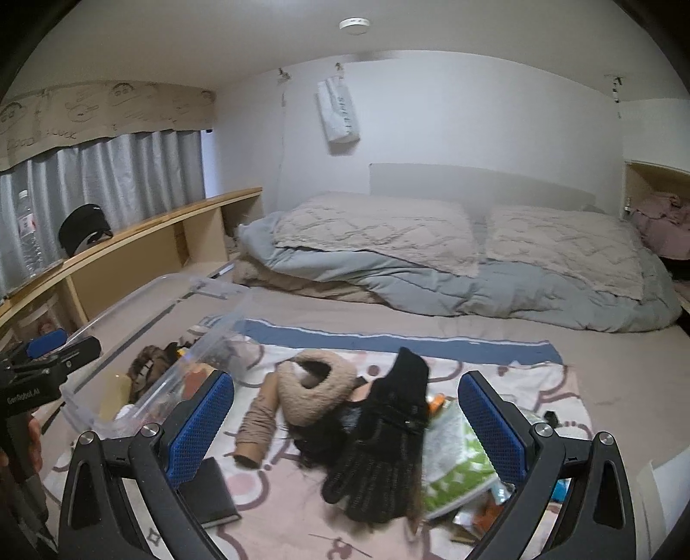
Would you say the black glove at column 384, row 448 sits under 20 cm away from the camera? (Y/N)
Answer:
N
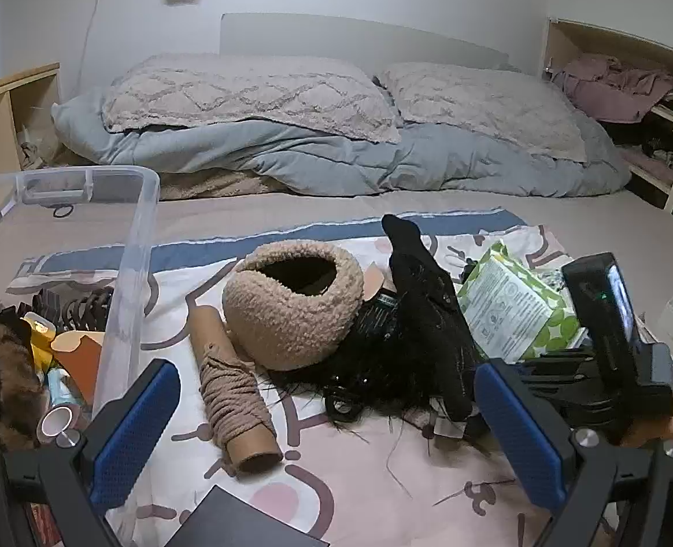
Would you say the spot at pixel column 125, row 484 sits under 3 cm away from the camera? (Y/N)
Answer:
N
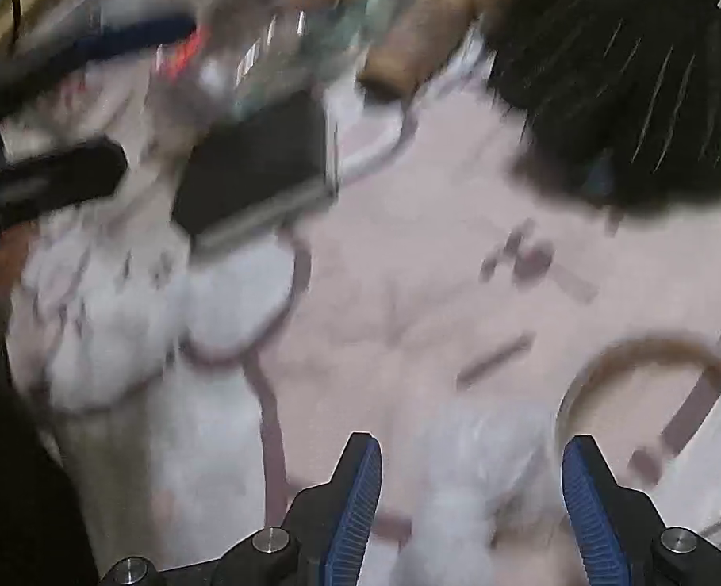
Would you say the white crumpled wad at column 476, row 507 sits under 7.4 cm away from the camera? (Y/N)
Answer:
N
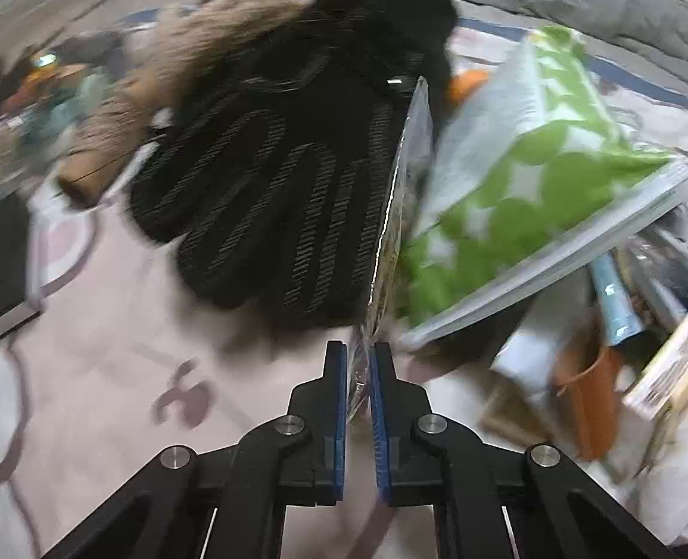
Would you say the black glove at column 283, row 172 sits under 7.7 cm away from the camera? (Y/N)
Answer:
N
